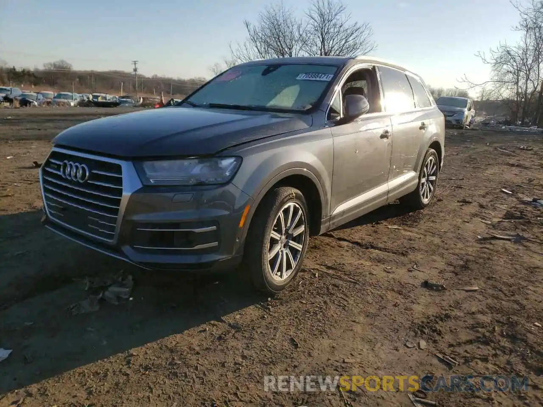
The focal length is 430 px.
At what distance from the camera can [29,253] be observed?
12.8 feet

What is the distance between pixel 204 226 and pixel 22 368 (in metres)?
1.28

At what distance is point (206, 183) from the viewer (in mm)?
2721

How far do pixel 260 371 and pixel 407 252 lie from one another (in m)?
2.43

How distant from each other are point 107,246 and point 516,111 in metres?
38.3

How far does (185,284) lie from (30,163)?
6040 mm

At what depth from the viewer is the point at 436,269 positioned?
3.93 meters

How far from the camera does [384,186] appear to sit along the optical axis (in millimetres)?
4625

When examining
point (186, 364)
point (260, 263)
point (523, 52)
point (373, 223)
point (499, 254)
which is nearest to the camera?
point (186, 364)

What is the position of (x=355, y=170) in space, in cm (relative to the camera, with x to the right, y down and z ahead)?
(78, -30, 400)

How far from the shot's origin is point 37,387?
2291mm

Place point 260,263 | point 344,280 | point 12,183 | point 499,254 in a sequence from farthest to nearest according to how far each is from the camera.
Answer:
point 12,183 > point 499,254 > point 344,280 > point 260,263

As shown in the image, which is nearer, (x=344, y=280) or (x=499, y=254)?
(x=344, y=280)

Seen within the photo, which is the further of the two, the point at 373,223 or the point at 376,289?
the point at 373,223

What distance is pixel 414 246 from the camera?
178 inches

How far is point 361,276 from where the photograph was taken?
374 centimetres

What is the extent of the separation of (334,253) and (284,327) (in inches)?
58.5

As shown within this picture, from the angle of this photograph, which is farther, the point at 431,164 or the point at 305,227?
the point at 431,164

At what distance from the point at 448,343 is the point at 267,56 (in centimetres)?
2453

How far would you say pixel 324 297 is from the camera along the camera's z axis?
11.0 feet

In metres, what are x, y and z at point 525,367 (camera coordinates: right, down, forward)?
(1.49, 0.96, 2.54)

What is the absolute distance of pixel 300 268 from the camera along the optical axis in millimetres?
3709

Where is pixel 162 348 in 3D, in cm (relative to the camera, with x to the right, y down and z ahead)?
(-67, 89, 266)
